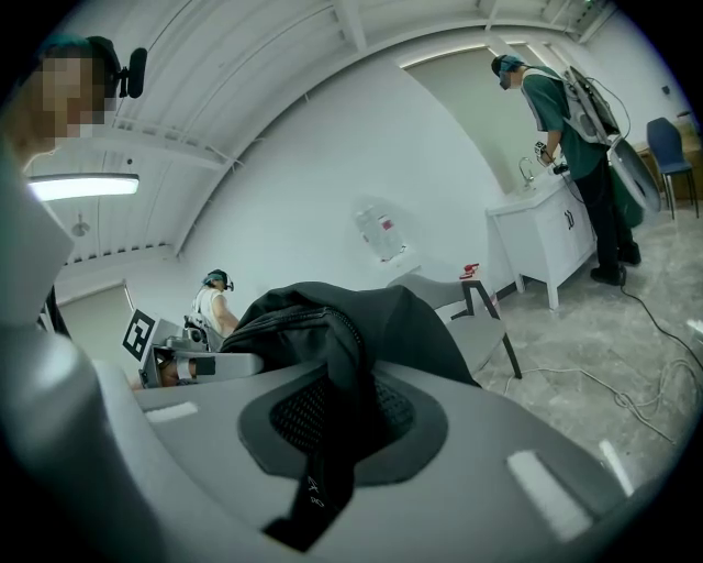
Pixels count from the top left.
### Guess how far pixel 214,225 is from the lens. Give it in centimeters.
188.7

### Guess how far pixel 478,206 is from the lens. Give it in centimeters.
111.9

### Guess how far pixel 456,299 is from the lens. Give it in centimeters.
83.6

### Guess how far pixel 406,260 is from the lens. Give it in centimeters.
111.4

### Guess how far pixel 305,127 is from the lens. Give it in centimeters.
130.2

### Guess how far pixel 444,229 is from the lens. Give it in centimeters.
124.3

